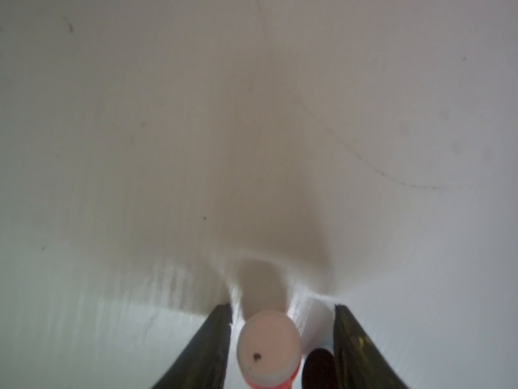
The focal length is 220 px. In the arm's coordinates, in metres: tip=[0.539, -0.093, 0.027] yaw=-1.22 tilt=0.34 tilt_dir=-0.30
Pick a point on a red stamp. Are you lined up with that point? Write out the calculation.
Red stamp: pixel (268, 350)
Spot straight below the gripper: (281, 316)
Gap right in the picture ≈ -0.007 m
Gap up in the picture ≈ -0.004 m
Picture right, in the arm's axes = (cos(yaw), sin(yaw)) = (cos(-1.22), sin(-1.22)) = (0.344, -0.939)
Picture up, in the arm's axes = (-sin(yaw), cos(yaw)) = (0.939, 0.344)
Move = gap right * picture right + gap up * picture up = -0.007 * (0.344, -0.939) + (-0.004) * (0.939, 0.344) = (-0.006, 0.005) m
New position = tip + move = (0.539, -0.093) + (-0.006, 0.005) = (0.533, -0.088) m
Distance to move = sqrt((-0.006)^2 + 0.005^2) = 0.008 m
Lined up (within 0.02 m)? 0.008 < 0.02, so yes
